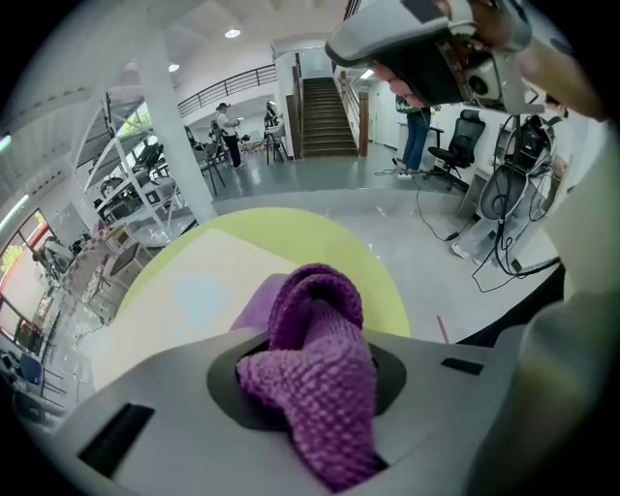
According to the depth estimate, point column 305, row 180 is 1.73m from the camera.
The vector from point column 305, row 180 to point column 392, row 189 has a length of 1.03m.
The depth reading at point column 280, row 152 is 2.82m.
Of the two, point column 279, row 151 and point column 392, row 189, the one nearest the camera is point column 392, row 189.
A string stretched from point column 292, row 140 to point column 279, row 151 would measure 0.44m.
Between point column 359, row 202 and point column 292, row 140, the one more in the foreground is point column 359, row 202.
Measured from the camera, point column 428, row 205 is 1.45m away.
